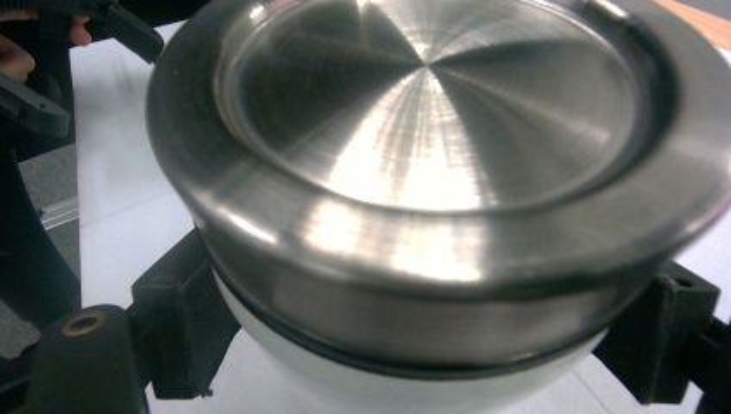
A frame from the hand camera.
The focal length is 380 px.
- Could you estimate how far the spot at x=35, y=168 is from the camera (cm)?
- Depth: 133.0 cm.
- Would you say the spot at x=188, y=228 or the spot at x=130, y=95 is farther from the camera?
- The farther one is the spot at x=130, y=95.
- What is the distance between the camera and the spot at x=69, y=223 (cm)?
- Approximately 115.9 cm.
